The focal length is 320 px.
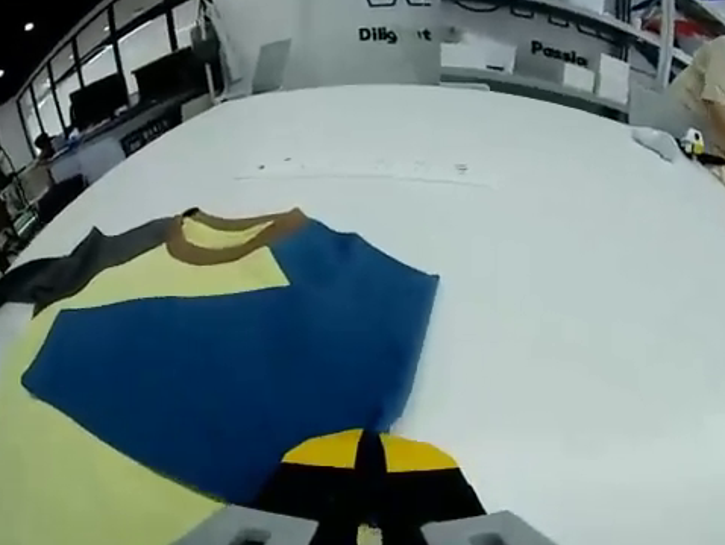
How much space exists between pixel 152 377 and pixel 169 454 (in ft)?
0.147

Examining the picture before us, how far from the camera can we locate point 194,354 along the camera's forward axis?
0.150 m

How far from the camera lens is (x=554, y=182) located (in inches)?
12.14

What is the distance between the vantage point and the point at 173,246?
0.731 feet

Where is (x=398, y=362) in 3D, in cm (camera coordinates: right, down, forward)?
(1.7, 4.3, 15.1)

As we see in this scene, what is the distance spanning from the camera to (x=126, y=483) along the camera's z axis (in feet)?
0.320

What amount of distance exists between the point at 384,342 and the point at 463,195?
0.180 m

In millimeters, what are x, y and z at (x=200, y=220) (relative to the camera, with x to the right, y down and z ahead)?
(-139, -45, 249)

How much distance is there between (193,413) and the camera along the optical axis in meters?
0.125

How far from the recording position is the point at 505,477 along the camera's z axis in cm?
11.0

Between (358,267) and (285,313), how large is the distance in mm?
54

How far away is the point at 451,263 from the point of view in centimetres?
21.0

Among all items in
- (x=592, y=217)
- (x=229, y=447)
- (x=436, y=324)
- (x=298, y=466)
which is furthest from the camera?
(x=592, y=217)

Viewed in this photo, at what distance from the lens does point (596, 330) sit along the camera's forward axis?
165mm

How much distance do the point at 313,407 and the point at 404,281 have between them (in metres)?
0.091

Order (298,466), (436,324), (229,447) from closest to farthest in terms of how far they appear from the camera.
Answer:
(298,466) < (229,447) < (436,324)

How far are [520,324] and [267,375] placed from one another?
0.144m

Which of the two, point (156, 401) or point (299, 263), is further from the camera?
point (299, 263)

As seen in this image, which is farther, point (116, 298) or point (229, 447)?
point (116, 298)

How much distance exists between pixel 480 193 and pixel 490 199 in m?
0.013

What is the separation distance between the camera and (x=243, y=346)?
154 mm

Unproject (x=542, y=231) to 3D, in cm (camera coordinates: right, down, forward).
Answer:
(15.3, -3.6, 23.9)

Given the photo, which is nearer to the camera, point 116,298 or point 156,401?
point 156,401
